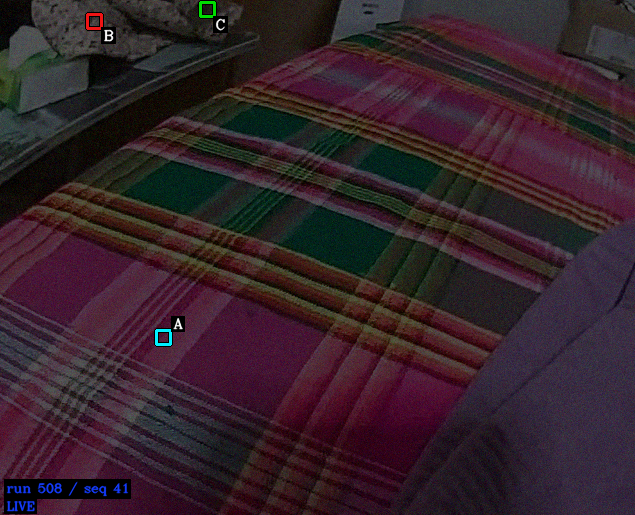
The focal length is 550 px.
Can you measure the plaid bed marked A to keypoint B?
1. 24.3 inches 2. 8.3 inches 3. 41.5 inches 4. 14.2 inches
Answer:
1. 24.3 inches
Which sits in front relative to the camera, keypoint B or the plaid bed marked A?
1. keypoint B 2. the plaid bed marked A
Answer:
2. the plaid bed marked A
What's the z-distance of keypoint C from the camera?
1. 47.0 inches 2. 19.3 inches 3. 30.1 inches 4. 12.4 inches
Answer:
3. 30.1 inches
